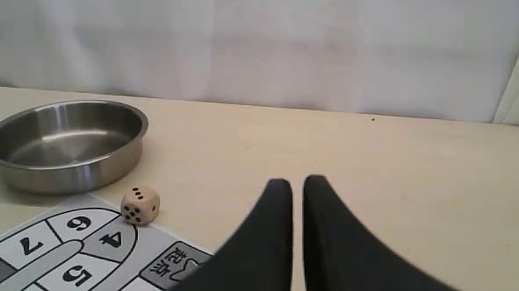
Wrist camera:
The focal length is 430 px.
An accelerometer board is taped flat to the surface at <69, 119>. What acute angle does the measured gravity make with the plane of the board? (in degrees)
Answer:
22°.
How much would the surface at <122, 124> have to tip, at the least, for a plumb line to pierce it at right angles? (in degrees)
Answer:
70°.
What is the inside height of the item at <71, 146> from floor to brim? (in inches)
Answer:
1.8 inches.
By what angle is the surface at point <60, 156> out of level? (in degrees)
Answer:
2°.
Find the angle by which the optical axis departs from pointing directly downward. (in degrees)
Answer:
61°.
